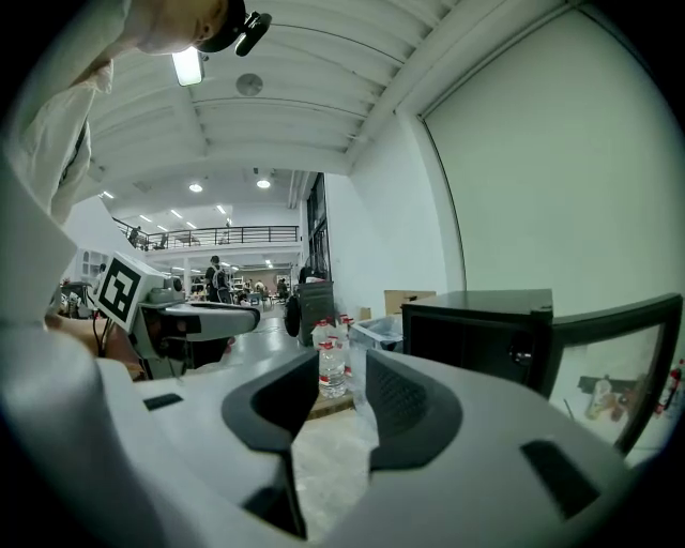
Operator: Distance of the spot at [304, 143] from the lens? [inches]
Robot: 68.2 inches
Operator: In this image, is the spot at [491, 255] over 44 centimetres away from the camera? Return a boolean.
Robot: true
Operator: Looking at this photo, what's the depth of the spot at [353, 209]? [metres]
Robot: 2.093 metres
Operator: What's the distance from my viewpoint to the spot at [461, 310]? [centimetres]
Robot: 30.6 centimetres
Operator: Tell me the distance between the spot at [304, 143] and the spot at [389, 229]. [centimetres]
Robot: 157.1 centimetres
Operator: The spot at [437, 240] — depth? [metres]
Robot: 0.981 metres
